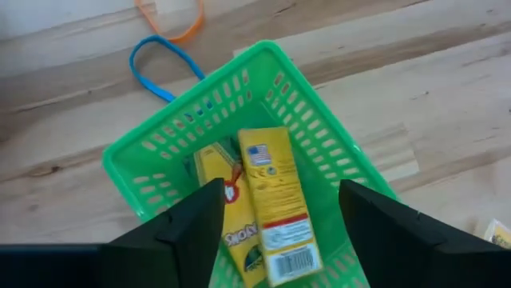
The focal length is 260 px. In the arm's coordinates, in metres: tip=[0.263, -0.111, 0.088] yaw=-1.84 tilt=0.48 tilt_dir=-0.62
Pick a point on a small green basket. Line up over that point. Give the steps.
Small green basket: at (240, 105)
Going straight down, the gripper lands at: (257, 184)
Gap right in the image: about -0.009 m
Gap up in the image: about 0.055 m
Image right, in the arm's axes = (cos(yaw), sin(yaw)) = (cos(-1.84), sin(-1.84)) = (-0.266, -0.964)
Image up, in the arm's axes = (-sin(yaw), cos(yaw)) = (0.964, -0.266)
Move = gap right * image right + gap up * image up = -0.009 * (-0.266, -0.964) + 0.055 * (0.964, -0.266) = (0.055, -0.006) m
Target = tip + move = (0.263, -0.111) + (0.055, -0.006) = (0.318, -0.117) m
Distance to move = sqrt(0.055^2 + (-0.006)^2) = 0.055 m
Lined up to begin with (within 0.02 m)? 0.055 >= 0.02, so no
